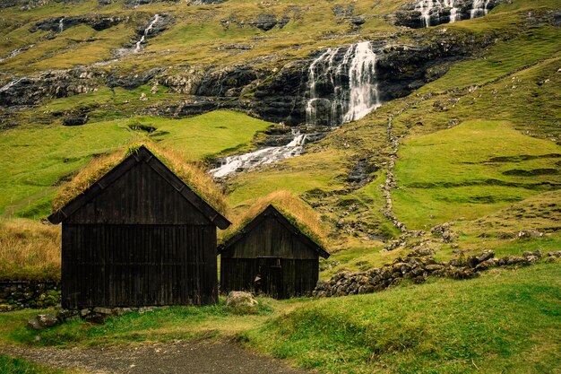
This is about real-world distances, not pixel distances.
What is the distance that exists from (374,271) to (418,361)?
11.3m

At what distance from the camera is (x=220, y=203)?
28.7 meters

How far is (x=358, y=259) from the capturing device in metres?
43.6

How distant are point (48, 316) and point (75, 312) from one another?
4.86ft

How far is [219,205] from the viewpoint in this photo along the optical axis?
2839cm

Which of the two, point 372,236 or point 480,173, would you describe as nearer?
point 372,236

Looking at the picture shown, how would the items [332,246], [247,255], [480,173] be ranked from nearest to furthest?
[247,255]
[332,246]
[480,173]

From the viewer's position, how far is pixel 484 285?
1945cm

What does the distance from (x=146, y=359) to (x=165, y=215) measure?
860 cm

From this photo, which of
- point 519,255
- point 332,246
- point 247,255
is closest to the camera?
point 519,255

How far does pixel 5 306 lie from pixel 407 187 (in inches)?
2307

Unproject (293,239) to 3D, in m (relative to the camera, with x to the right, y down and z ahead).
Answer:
(0.80, 3.27, 35.22)

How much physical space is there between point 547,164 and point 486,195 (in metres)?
14.8

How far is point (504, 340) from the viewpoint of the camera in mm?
15461

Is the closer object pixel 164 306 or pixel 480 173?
pixel 164 306

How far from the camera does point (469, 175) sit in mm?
79750

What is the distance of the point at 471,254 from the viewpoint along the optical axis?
2759 cm

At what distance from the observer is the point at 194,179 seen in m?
27.8

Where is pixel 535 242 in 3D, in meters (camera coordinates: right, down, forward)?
(12.14, 2.65, 27.08)

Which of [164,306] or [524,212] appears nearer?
[164,306]

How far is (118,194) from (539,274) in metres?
18.3

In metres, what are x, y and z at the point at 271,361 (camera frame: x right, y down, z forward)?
(-0.30, 5.56, 18.11)

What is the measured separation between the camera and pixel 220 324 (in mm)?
23578
